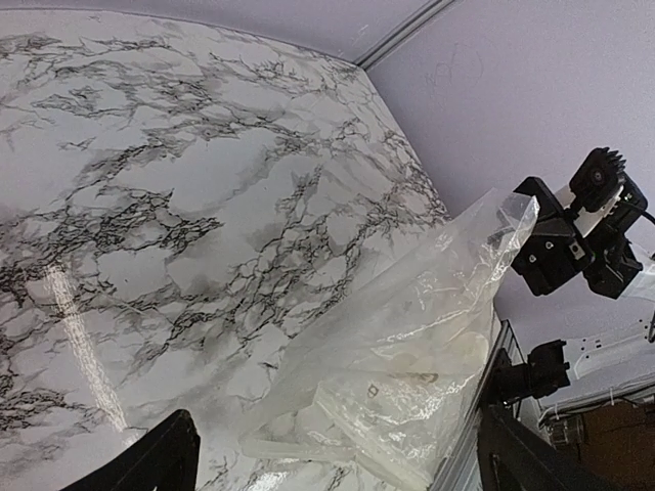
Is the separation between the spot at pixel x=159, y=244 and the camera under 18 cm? No
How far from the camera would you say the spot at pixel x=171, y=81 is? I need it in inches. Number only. 13.0
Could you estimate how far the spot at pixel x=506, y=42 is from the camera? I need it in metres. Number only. 0.593
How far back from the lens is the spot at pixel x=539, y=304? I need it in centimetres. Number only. 70.3
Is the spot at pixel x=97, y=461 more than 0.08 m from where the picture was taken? Yes
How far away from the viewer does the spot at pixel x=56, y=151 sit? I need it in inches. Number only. 8.4
